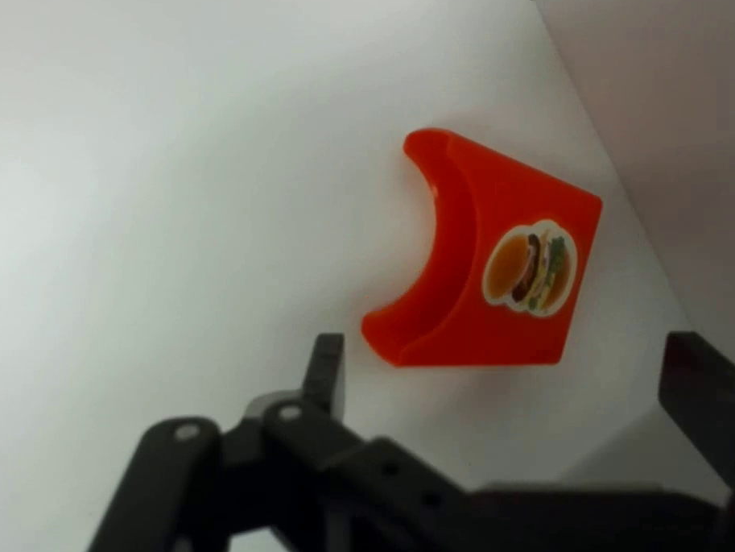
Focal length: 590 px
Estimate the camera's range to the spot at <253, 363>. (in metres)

Roughly 0.207 metres.

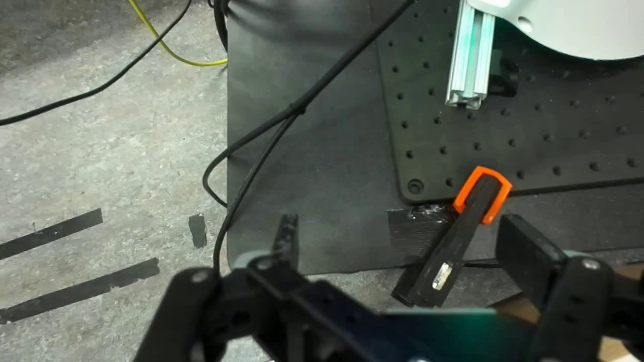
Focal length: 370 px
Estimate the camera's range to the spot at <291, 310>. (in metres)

Roughly 0.093 metres.

